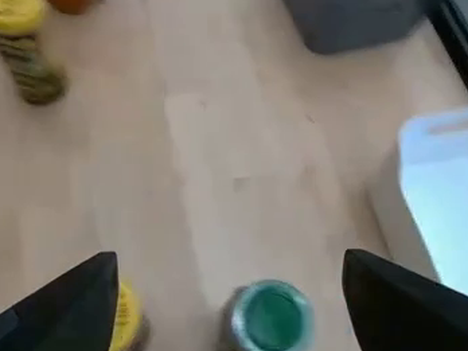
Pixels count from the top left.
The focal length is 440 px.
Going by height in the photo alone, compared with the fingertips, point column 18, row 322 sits lower.
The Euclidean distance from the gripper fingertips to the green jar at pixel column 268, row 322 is 13.9 centimeters.
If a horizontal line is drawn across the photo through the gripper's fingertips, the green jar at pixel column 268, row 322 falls below it.
